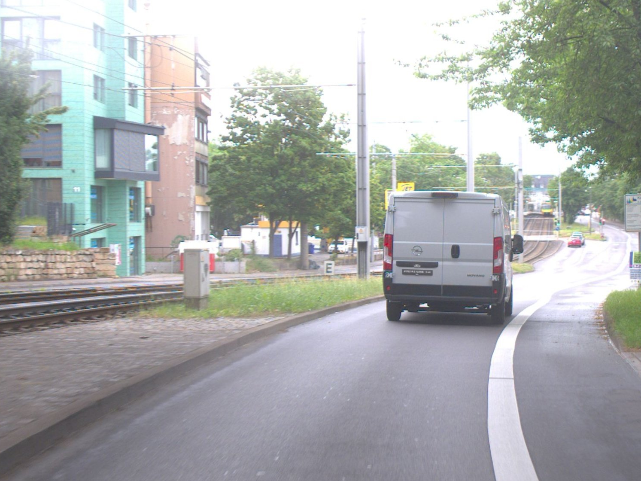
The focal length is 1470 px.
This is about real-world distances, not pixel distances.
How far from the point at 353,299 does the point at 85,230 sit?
51.6m

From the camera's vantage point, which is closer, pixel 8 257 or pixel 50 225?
pixel 8 257

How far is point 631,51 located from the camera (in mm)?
24145

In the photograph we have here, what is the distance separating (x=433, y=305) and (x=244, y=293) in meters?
3.85

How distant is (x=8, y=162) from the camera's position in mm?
59239

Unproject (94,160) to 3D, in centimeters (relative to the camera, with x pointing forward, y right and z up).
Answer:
(7914, -1220, 429)

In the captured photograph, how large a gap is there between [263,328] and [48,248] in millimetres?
43081

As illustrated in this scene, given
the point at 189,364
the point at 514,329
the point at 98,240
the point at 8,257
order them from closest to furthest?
the point at 189,364 → the point at 514,329 → the point at 8,257 → the point at 98,240

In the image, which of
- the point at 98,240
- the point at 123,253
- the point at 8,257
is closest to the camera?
the point at 8,257

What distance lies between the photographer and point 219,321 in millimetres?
21912

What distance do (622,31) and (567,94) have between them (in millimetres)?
5786

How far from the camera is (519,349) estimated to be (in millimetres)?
19061

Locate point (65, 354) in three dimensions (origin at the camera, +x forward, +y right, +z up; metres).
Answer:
(15.75, -2.73, -1.22)

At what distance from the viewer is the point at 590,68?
2569 cm

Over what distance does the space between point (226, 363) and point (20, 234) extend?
151 feet

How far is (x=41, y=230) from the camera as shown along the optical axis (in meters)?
71.6

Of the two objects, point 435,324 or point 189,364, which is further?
point 435,324

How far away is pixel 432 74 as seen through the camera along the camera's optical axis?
26475 millimetres

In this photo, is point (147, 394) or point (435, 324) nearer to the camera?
point (147, 394)

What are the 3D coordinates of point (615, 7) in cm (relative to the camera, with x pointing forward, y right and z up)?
(2408, 482, 378)

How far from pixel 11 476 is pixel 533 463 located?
330cm

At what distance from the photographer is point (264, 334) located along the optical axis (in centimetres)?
1937

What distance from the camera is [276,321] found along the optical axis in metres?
21.6
